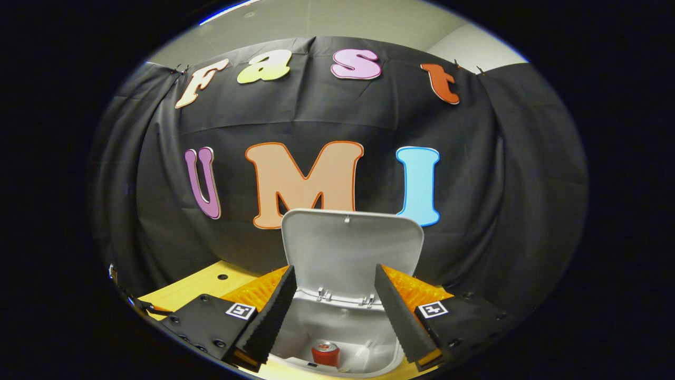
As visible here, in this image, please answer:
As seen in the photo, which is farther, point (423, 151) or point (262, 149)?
point (423, 151)

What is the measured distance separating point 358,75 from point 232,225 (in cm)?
77.2

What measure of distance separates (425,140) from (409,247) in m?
0.481

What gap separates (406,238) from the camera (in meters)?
0.175

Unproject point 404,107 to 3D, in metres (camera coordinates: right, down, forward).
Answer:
(0.233, -0.338, 0.469)

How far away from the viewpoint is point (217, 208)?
508mm

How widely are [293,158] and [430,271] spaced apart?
681 millimetres

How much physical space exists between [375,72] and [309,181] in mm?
516

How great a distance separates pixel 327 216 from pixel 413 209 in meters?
0.426

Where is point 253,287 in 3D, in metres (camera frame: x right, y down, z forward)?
(-0.060, 0.075, 0.093)

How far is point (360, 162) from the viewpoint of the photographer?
487 mm

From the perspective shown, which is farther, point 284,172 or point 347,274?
point 284,172

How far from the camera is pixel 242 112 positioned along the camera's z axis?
1.446 feet

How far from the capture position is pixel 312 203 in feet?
1.661

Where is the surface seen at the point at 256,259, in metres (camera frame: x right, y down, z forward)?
(-0.333, 0.304, 0.592)

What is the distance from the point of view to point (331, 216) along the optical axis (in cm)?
19.2

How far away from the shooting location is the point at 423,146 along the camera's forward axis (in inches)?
19.48

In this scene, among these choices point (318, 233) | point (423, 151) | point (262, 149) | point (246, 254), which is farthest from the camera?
point (246, 254)

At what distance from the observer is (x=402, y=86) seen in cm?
45.7

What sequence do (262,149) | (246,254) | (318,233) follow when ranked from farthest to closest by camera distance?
(246,254), (262,149), (318,233)

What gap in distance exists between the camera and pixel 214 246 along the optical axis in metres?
0.592

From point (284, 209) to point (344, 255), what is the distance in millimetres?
353
